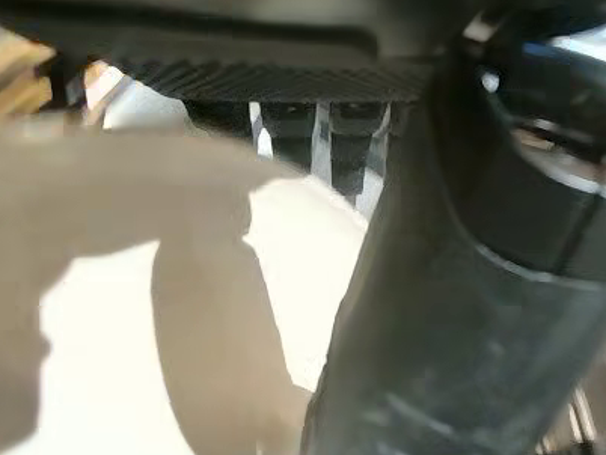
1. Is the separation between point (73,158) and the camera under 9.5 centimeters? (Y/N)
N.
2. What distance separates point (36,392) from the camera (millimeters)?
133 millimeters.
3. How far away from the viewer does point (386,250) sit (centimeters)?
6.4 centimeters.
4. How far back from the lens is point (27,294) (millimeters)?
134 millimeters.
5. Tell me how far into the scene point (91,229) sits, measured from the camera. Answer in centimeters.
13.9 centimeters.
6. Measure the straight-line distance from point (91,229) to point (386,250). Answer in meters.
0.104 meters.
